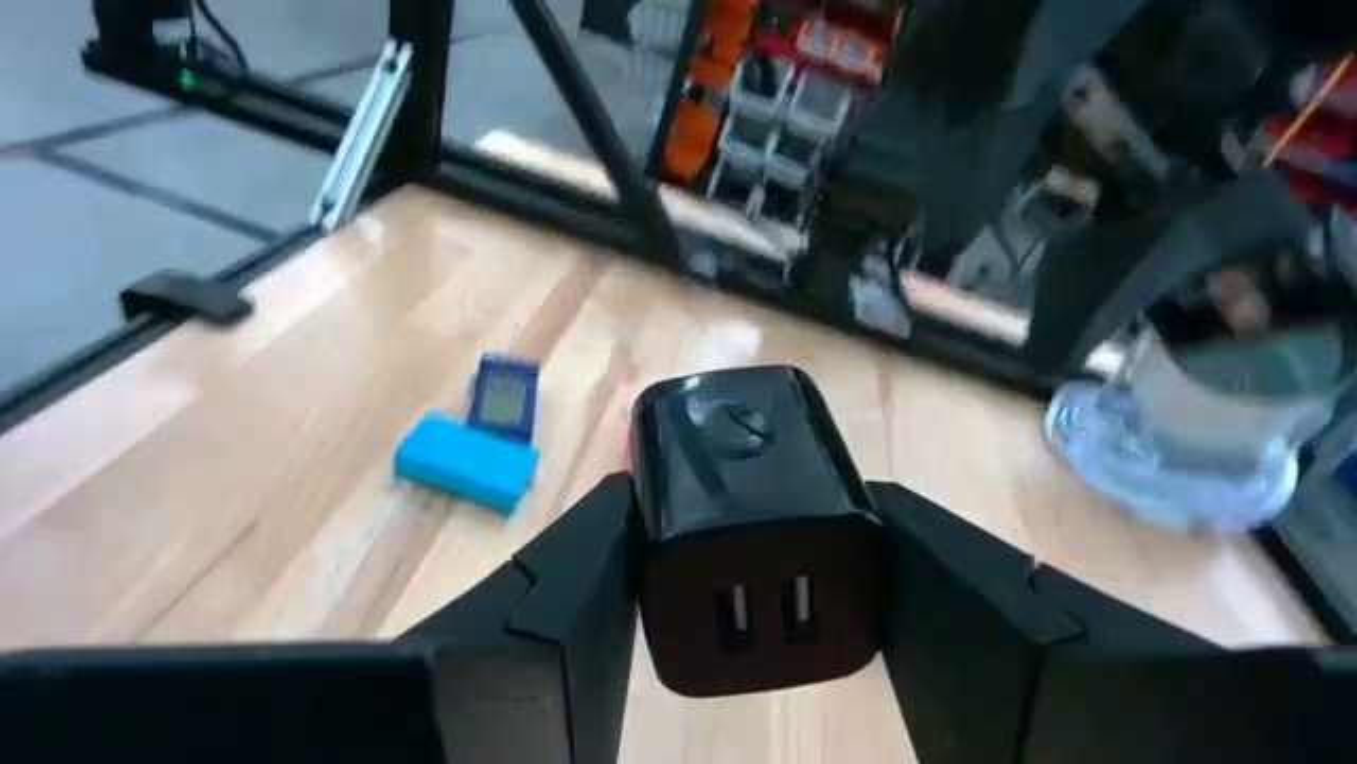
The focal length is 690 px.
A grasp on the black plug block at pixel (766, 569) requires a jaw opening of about 29 mm.
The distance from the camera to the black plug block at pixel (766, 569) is 87 mm.
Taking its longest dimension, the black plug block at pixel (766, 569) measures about 48 mm.
